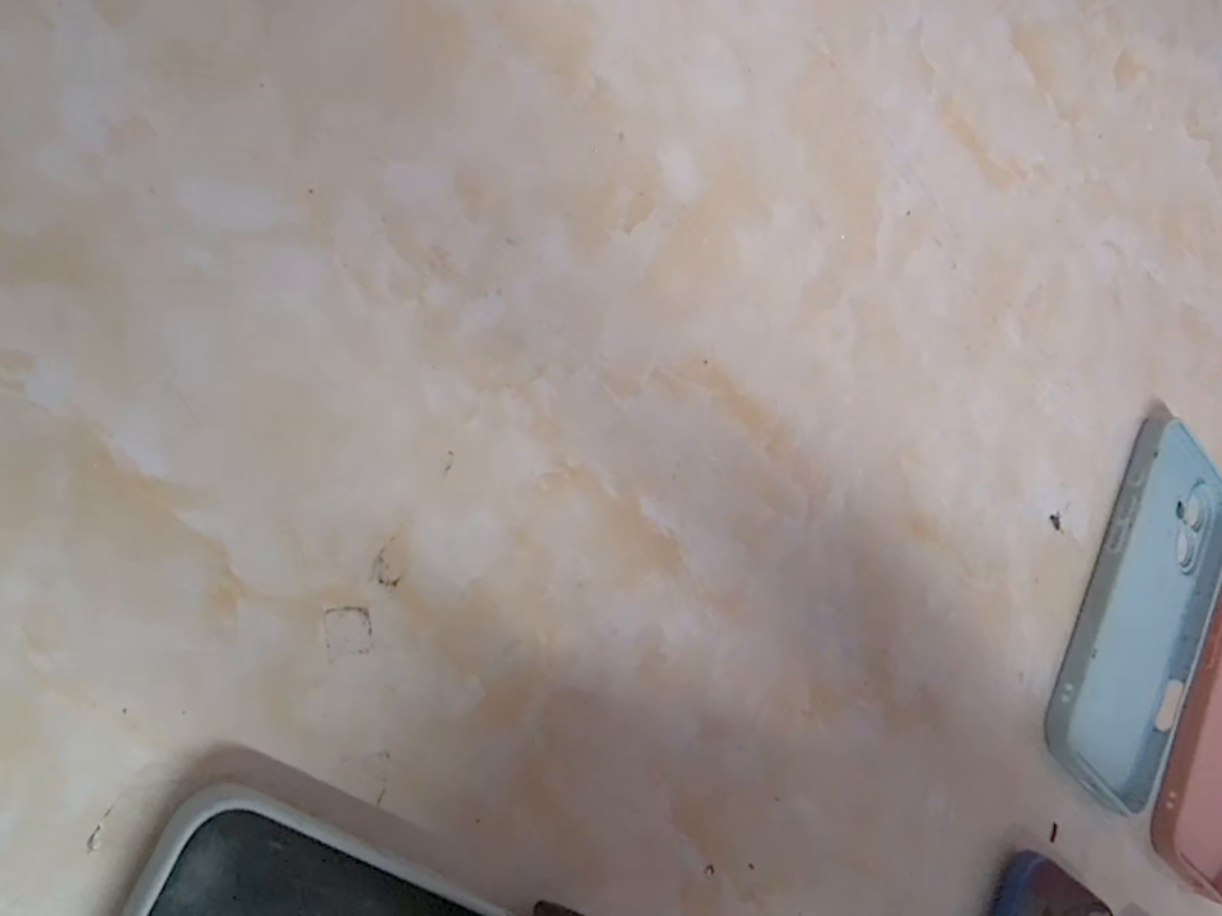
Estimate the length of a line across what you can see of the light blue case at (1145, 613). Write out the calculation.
Actual size ~ 15.4 cm
Edge pixels: (1089, 787), (1200, 447)
Size in pixels = sqrt((1200 - 1089)**2 + (787 - 447)**2) = 358 px
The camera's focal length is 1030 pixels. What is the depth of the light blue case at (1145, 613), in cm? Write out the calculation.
Distance = focal length * actual size / size in pixels = 1030 * 15.4 / 358 = 44.3 cm
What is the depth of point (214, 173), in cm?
22.9
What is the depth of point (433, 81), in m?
0.258
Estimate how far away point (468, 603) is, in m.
0.265
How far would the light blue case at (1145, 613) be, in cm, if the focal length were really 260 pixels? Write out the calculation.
Distance = focal length * actual size / size in pixels = 260 * 15.4 / 358 = 11.2 cm
